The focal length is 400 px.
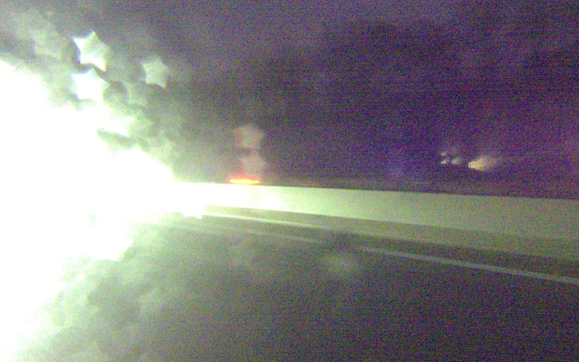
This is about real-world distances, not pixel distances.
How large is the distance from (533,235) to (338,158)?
38.4m

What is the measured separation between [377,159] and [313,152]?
8.51 metres

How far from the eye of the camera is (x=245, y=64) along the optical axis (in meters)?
1.60

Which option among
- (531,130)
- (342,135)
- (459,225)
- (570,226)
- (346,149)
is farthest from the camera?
(342,135)

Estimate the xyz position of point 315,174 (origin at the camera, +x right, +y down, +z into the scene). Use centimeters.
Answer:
(274, -71, 4282)

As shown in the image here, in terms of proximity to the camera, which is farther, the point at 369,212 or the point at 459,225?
the point at 369,212

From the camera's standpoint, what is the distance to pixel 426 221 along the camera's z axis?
767 centimetres

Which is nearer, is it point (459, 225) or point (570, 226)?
point (570, 226)

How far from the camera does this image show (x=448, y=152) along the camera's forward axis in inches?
1351

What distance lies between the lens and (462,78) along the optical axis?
41832mm

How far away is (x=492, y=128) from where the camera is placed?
36188 mm

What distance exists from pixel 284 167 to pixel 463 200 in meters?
40.9

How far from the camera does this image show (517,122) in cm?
3179

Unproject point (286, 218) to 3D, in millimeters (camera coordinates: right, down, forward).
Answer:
(-72, 883, 9752)

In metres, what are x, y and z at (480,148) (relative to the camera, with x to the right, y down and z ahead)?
(16.50, -2.80, 34.99)

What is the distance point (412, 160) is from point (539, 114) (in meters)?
10.2

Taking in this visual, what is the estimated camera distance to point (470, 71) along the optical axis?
4055cm

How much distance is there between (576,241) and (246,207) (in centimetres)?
719

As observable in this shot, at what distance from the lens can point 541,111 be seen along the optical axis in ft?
121

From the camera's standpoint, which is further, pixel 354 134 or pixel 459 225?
pixel 354 134

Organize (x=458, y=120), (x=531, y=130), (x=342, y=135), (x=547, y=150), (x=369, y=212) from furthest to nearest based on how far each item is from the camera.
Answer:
(x=342, y=135), (x=458, y=120), (x=531, y=130), (x=547, y=150), (x=369, y=212)

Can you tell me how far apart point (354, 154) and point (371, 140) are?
8.76 ft

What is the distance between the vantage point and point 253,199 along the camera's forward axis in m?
10.7
